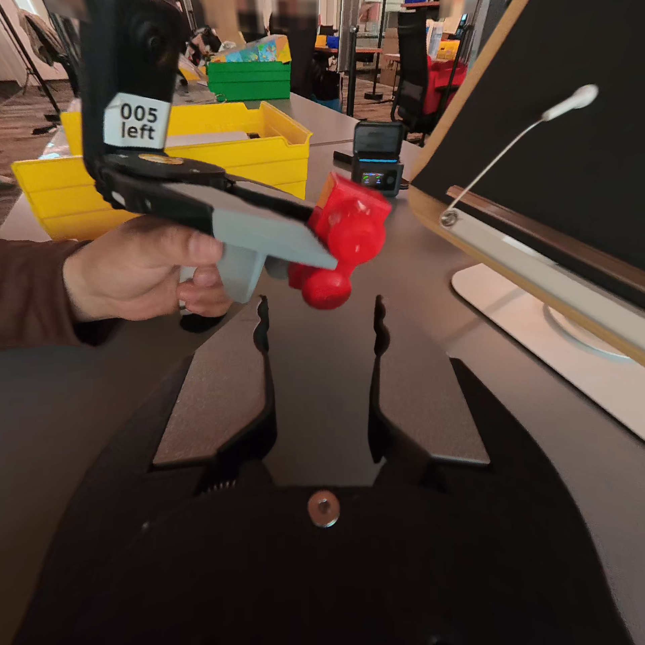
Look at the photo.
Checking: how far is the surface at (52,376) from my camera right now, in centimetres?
20.8
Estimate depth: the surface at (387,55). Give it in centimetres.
259.0
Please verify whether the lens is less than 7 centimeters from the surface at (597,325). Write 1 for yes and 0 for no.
0
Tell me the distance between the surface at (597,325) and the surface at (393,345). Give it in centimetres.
12.7
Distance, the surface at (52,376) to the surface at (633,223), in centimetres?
38.6
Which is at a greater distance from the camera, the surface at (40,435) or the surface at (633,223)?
surface at (40,435)
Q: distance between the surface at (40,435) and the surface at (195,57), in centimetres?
180.6
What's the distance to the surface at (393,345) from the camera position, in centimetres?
9.8
